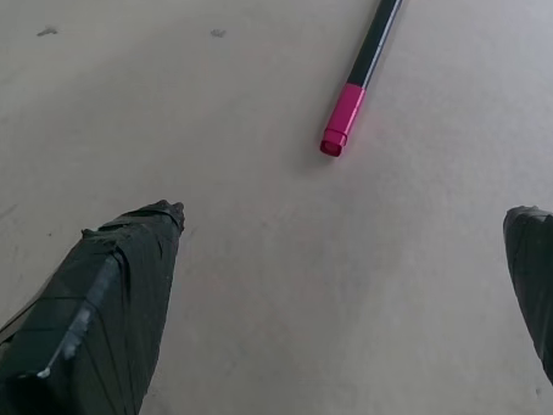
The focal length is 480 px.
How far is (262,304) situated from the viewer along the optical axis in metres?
0.16

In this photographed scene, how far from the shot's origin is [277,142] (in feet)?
0.64

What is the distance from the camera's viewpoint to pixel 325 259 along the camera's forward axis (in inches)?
6.59

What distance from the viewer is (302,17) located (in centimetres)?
23.7

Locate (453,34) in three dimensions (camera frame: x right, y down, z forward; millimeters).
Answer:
(90, -88, 237)

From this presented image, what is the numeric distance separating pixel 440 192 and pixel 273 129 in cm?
7.1

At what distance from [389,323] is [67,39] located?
18.7cm

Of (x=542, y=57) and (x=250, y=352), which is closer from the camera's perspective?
(x=250, y=352)

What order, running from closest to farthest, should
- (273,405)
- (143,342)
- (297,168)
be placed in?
1. (143,342)
2. (273,405)
3. (297,168)

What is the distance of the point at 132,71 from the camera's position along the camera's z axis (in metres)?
0.21

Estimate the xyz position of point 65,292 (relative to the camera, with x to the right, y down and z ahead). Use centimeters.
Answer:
(-2.8, 1.1, 6.5)

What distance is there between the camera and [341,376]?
0.480 ft

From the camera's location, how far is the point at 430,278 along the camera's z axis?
0.540ft

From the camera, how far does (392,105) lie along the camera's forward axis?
209 millimetres

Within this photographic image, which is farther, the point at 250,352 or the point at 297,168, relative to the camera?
the point at 297,168

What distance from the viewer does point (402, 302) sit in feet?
0.52

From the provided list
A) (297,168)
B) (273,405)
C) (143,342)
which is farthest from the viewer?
(297,168)

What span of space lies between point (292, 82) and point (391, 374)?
0.421ft

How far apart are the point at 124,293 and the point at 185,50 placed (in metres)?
0.17

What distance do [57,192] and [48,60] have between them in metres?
0.07

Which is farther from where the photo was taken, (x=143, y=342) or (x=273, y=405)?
(x=273, y=405)

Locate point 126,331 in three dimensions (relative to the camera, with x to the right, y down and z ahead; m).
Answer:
(-0.022, 0.018, 0.073)

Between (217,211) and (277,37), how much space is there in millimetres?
101
